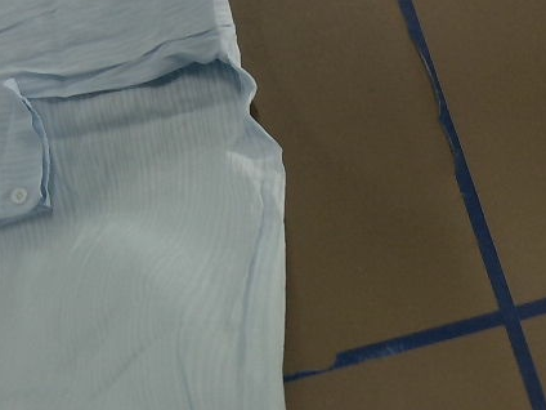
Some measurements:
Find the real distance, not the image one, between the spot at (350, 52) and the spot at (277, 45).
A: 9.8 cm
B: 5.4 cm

B

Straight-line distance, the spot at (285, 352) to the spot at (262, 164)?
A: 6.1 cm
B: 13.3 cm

B

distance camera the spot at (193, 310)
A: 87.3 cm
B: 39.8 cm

B

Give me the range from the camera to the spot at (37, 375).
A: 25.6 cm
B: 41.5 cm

B

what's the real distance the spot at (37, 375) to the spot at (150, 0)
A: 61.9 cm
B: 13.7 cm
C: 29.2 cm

C

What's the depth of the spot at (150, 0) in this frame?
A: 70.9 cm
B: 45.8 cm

B

